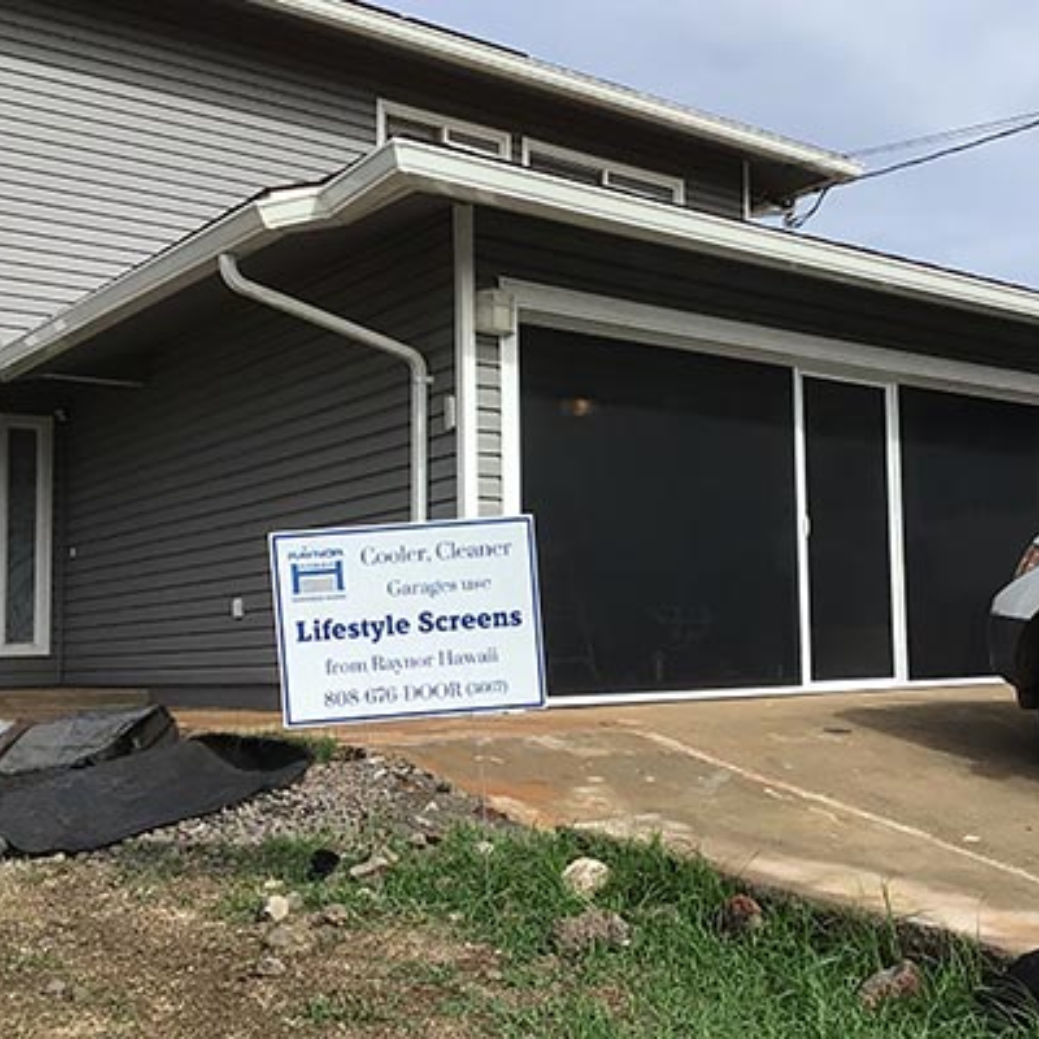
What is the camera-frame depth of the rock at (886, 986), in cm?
353.9
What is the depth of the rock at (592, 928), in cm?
394.1
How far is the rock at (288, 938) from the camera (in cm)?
395.4
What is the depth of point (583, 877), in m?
4.355
